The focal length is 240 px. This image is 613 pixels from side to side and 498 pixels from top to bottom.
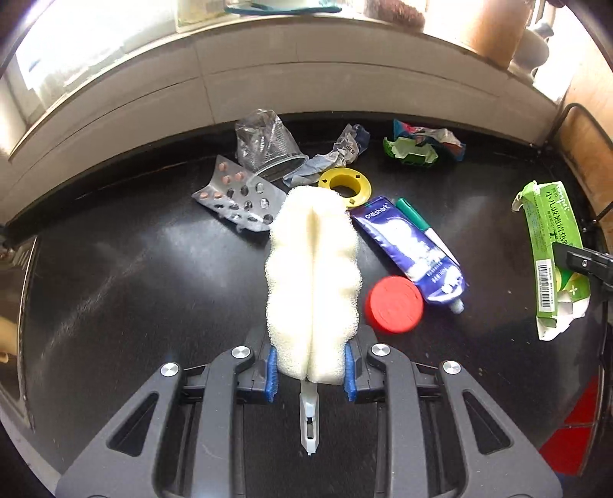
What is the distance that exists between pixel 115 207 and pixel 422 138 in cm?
44.4

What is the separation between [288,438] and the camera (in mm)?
146

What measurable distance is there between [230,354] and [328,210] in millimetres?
67

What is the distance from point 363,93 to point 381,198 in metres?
0.144

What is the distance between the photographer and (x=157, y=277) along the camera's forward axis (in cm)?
20.8

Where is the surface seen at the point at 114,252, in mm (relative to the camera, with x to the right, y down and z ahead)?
(-238, 5, 220)

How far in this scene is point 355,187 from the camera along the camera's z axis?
0.821 feet

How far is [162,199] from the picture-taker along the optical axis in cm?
25.5

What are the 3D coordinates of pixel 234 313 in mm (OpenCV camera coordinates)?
(-64, 57, 196)

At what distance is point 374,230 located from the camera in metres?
0.225

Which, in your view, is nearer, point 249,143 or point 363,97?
point 249,143

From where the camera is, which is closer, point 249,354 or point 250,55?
point 249,354

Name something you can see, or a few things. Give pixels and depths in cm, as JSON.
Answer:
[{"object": "white sponge brush", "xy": [312, 279], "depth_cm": 8.9}, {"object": "back wall", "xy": [307, 91], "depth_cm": 24.3}, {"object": "foil wrapper", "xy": [440, 136], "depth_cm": 26.4}, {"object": "green marker", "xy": [420, 223], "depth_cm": 22.6}, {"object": "crumpled grey wrapper", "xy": [337, 153], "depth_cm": 24.8}, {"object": "red lid", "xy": [395, 305], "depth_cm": 18.5}]

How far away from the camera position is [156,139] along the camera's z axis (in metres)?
0.252

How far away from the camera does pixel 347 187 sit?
257mm

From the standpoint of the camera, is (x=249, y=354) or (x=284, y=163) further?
(x=284, y=163)

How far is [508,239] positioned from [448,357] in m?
0.194

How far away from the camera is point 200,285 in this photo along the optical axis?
20.6 centimetres
